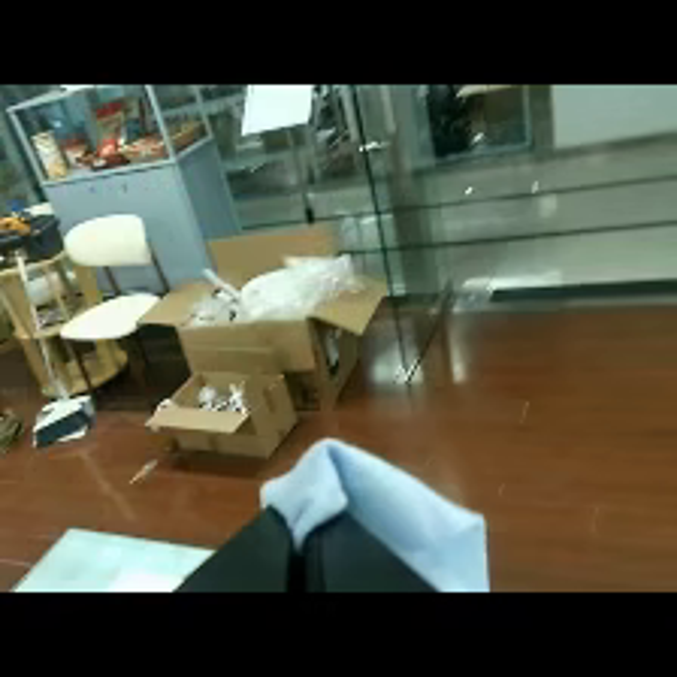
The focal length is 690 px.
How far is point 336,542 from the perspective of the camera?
0.154 metres

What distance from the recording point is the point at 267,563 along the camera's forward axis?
14.7cm
